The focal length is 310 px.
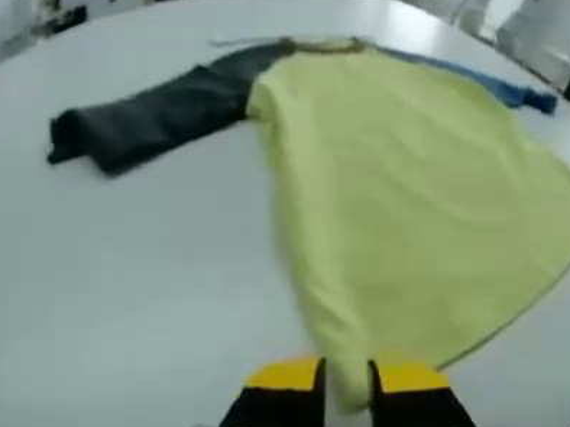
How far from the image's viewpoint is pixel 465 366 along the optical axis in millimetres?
120

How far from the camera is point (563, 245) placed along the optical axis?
170 mm

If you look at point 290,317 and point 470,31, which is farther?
point 470,31

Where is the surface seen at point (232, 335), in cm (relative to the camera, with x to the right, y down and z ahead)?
(-2.7, 5.6, 13.6)

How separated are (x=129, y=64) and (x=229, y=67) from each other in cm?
17.9

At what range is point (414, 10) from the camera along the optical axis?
2.608 ft

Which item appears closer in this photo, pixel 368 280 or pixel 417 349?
pixel 417 349

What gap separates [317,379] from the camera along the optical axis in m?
0.086

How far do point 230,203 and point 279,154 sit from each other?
5.3cm

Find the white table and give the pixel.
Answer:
[44,323]

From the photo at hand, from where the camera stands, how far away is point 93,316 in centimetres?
13.7

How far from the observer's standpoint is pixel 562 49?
2.528 m

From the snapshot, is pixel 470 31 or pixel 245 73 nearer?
pixel 245 73

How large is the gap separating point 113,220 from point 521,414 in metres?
0.265

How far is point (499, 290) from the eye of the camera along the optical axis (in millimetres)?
147

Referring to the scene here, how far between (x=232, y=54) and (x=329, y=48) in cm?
13.0

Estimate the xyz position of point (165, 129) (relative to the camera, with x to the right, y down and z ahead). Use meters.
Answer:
(-0.099, -0.067, 0.230)

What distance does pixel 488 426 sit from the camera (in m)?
0.097
